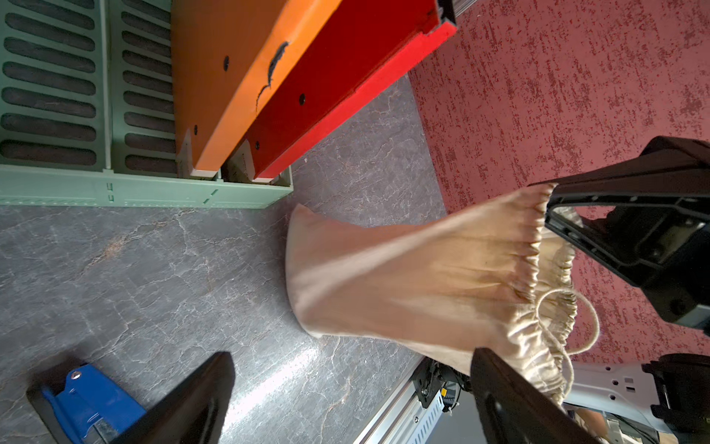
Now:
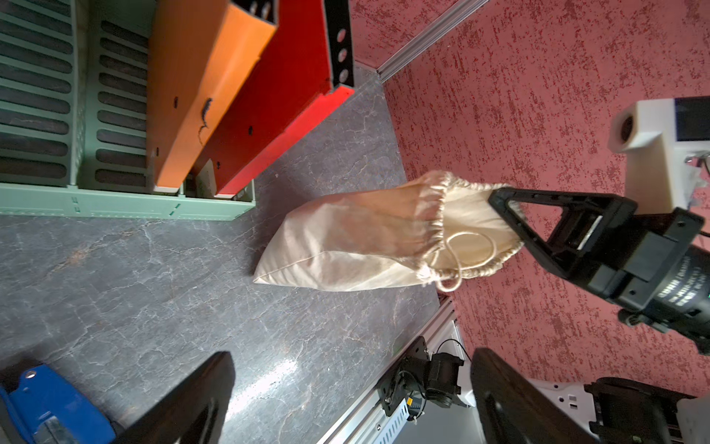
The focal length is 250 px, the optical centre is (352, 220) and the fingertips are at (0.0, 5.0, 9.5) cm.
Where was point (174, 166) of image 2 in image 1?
[218, 144]
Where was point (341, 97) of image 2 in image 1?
[438, 39]
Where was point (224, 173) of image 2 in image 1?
[265, 154]
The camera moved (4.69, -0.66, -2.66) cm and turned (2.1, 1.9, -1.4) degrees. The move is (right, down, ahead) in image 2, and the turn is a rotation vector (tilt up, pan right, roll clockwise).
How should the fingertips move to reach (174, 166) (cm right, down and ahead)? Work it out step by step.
In image 1: (218, 144)
Lens distortion: small
Corrected for the turn = (218, 144) rotated by (-2.1, -1.9, 1.4) degrees = (210, 149)
Shift in x = 210 - 174 = 36 px
Pixels from centre = 210 - 352 = -142 px
Depth = (focal length * move right - pixels from centre * move ahead) / shift = (250 * 4.69 - (-142) * (-2.66)) / 36 = (1172.5 - 377.72) / 36 = 794.78 / 36 = 22.1 cm
Right of the camera ≈ -15.8 cm
Down from the camera ≈ -4.5 cm
From the fingertips = (right, down, depth) - fingertips = (-15.8, -4.5, 22.1) - (0.0, 5.0, 9.5) = (-15.8, -9.5, 12.6) cm
Between the fingers? no
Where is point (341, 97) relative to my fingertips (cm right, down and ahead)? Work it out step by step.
In image 1: (438, 39)
Lens distortion: small
Corrected for the turn = (438, 39) rotated by (-2.1, -1.9, 1.4) degrees = (431, 56)
Shift in x = 431 - 341 = 90 px
Pixels from centre = 431 - 352 = 79 px
Depth = (focal length * move right - pixels from centre * move ahead) / shift = (250 * 4.69 - 79 * (-2.66)) / 90 = (1172.5 - (-210.14)) / 90 = 1382.64 / 90 = 15.4 cm
Right of the camera ≈ -0.7 cm
Down from the camera ≈ -7.1 cm
From the fingertips = (right, down, depth) - fingertips = (-0.7, -7.1, 15.4) - (0.0, 5.0, 9.5) = (-0.7, -12.1, 5.9) cm
Between the fingers? no
